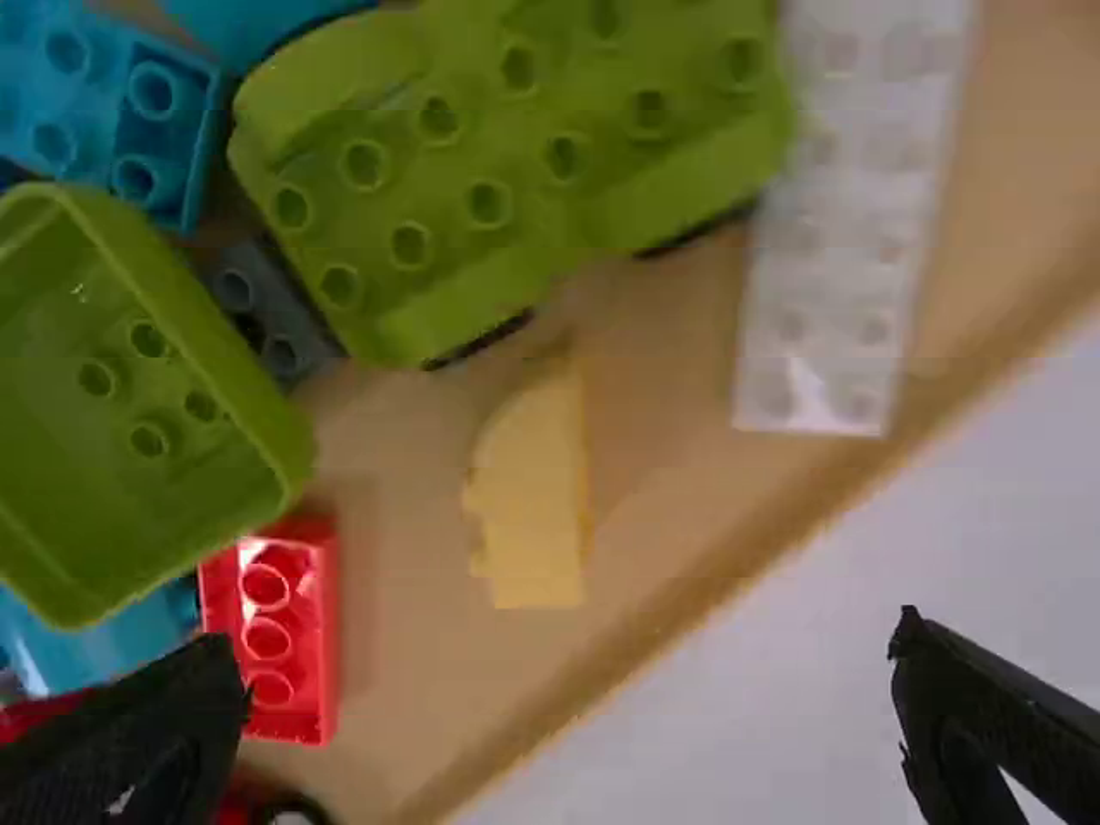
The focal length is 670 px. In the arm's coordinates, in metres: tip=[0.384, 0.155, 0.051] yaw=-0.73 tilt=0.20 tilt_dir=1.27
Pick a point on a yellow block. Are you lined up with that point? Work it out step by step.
Yellow block: pixel (535, 488)
Going straight down, the gripper lands at: (585, 527)
Error right in the image ~ -0.010 m
Error up in the image ~ 0.008 m
Image right, in the arm's axes = (cos(yaw), sin(yaw)) = (cos(-0.73), sin(-0.73)) = (0.745, -0.667)
Image up, in the arm's axes = (-sin(yaw), cos(yaw)) = (0.667, 0.745)
Move = error right * image right + error up * image up = -0.010 * (0.745, -0.667) + 0.008 * (0.667, 0.745) = (-0.002, 0.013) m
New position = tip + move = (0.384, 0.155) + (-0.002, 0.013) = (0.382, 0.168) m
Distance to move = sqrt((-0.002)**2 + 0.013**2) = 0.013 m
Lined up (within 0.02 m)? 0.013 < 0.02, so yes
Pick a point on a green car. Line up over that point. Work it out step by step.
Green car: pixel (497, 155)
Going straight down, the gripper lands at: (585, 527)
Error right in the image ~ -0.016 m
Error up in the image ~ 0.072 m
Image right, in the arm's axes = (cos(yaw), sin(yaw)) = (cos(-0.73), sin(-0.73)) = (0.745, -0.667)
Image up, in the arm's axes = (-sin(yaw), cos(yaw)) = (0.667, 0.745)
Move = error right * image right + error up * image up = -0.016 * (0.745, -0.667) + 0.072 * (0.667, 0.745) = (0.036, 0.064) m
New position = tip + move = (0.384, 0.155) + (0.036, 0.064) = (0.420, 0.219) m
Distance to move = sqrt(0.036**2 + 0.064**2) = 0.073 m
Lined up to begin with (within 0.02 m)? 0.073 >= 0.02, so no
